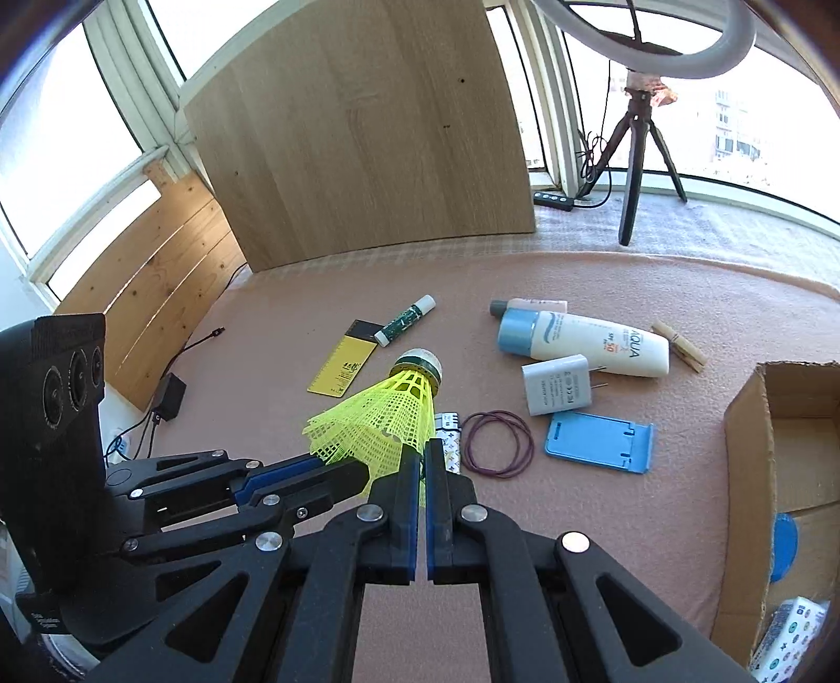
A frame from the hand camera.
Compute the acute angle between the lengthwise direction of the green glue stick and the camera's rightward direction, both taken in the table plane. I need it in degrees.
37°

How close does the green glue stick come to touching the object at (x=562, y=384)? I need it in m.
0.140 metres

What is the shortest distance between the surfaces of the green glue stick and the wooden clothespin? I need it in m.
0.214 metres

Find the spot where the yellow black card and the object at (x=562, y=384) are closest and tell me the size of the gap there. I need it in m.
0.166 metres

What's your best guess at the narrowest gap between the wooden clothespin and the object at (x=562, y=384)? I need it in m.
0.084 metres

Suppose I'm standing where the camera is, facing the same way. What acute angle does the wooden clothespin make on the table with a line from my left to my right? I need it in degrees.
58°

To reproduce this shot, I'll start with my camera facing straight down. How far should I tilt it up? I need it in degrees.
46°

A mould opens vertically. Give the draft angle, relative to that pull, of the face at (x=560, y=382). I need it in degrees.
44°

